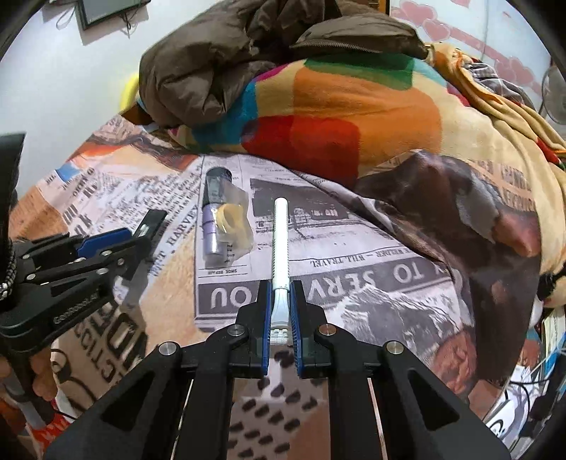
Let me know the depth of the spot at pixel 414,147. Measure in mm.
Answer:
Approximately 181 mm.
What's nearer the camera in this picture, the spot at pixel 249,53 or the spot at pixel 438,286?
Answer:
The spot at pixel 438,286.
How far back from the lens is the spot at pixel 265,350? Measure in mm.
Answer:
Approximately 67 mm.
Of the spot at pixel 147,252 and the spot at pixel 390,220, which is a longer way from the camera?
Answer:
The spot at pixel 390,220.
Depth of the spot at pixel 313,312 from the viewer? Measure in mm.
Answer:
Approximately 86 mm.
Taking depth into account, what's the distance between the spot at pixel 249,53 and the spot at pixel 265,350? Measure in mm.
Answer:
Approximately 340 mm.
